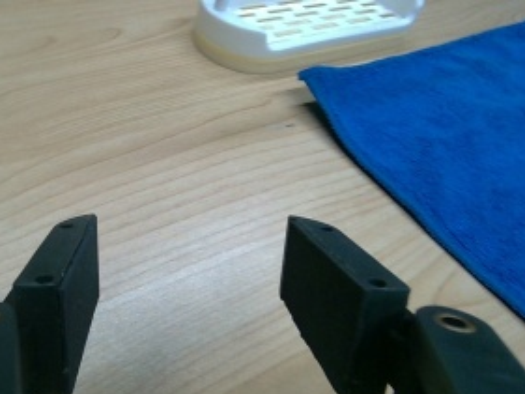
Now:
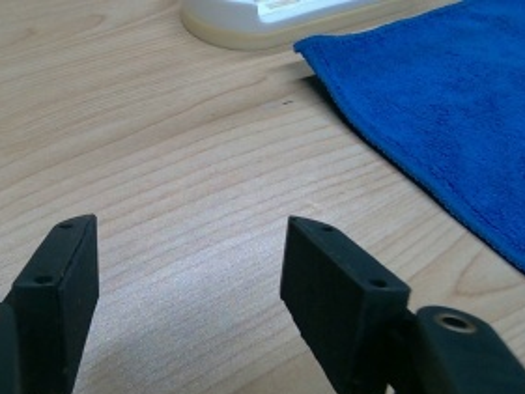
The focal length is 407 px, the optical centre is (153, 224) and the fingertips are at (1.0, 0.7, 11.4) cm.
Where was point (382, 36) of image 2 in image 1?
[375, 70]
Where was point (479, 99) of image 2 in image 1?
[458, 135]
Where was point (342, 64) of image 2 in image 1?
[340, 93]
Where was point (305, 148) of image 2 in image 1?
[305, 168]
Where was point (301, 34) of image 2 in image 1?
[304, 63]
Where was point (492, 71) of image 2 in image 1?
[469, 110]
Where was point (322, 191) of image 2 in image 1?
[320, 208]
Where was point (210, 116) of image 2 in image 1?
[220, 133]
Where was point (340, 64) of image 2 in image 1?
[338, 93]
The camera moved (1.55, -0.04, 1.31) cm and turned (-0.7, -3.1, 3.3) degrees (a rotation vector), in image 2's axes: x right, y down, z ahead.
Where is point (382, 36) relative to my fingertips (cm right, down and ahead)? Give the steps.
Match in image 1: (375, 70)
Lens distortion: small
With the camera's turn undone = (375, 70) rotated by (0.7, 3.1, -3.3) degrees = (396, 46)
Disparity in x = 396 - 382 = 14 px
Pixels from centre = 396 - 153 = 243 px
Depth = (focal length * move right - pixels from centre * move ahead) / disparity = (407 * 1.55 - 243 * 1.31) / 14 = (630.85 - 318.33) / 14 = 312.52 / 14 = 22.3 cm
Right of the camera: about 12.6 cm
Down from the camera: about -10.5 cm
From the fingertips = (right, down, depth) - fingertips = (12.6, -10.5, 22.3) - (1.0, 0.7, 11.4) = (11.6, -11.2, 10.9) cm
Between the fingers? no
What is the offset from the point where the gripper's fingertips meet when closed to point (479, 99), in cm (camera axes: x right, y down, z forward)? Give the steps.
Match in image 1: (458, 135)
Lens distortion: small
With the camera's turn undone = (458, 135) rotated by (0.7, 3.1, -3.3) degrees = (489, 107)
Disparity in x = 489 - 479 = 10 px
Pixels from centre = 489 - 153 = 336 px
Depth = (focal length * move right - pixels from centre * move ahead) / disparity = (407 * 1.55 - 336 * 1.31) / 10 = (630.85 - 440.16) / 10 = 190.69 / 10 = 19.1 cm
Right of the camera: about 15.5 cm
Down from the camera: about -5.9 cm
From the fingertips = (right, down, depth) - fingertips = (15.5, -5.9, 19.1) - (1.0, 0.7, 11.4) = (14.5, -6.6, 7.7) cm
Between the fingers? no
